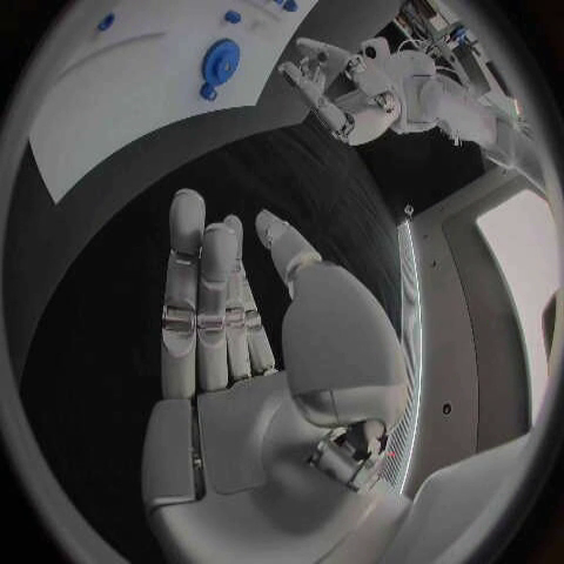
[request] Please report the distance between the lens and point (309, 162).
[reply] 1.047 meters.
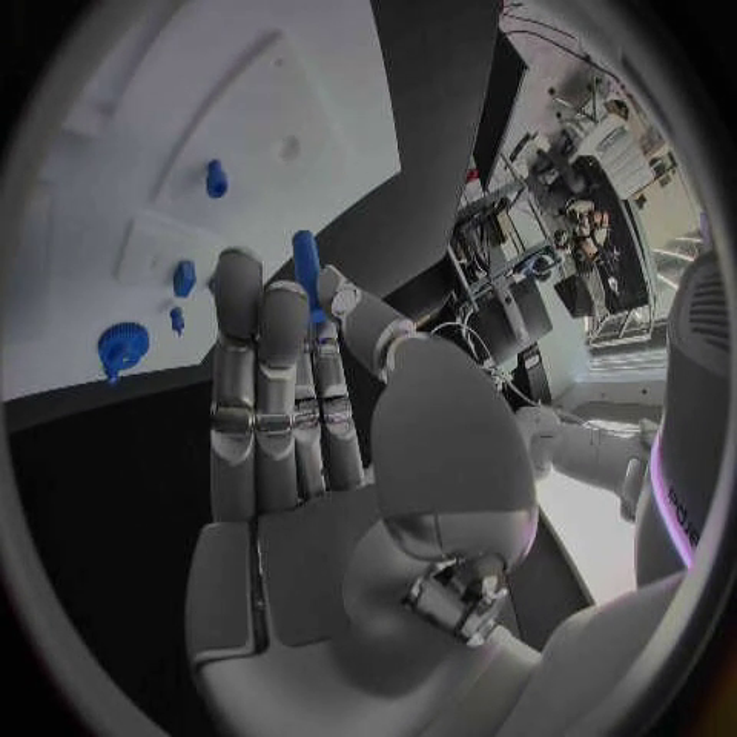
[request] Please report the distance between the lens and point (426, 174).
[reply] 0.205 meters.
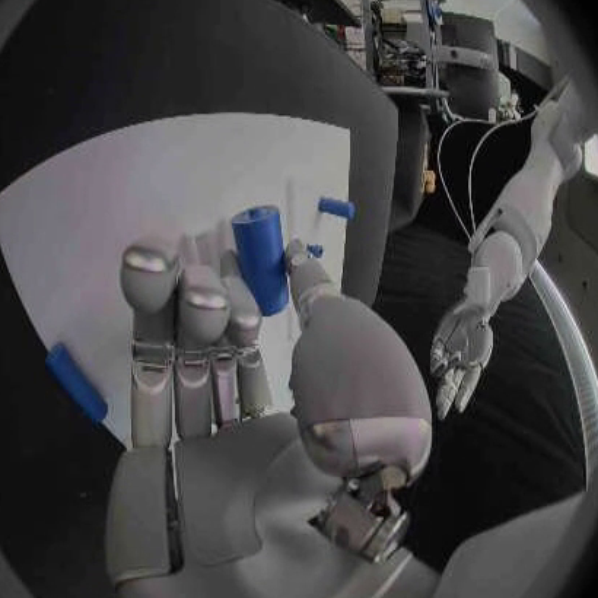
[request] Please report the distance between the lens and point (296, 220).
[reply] 0.209 meters.
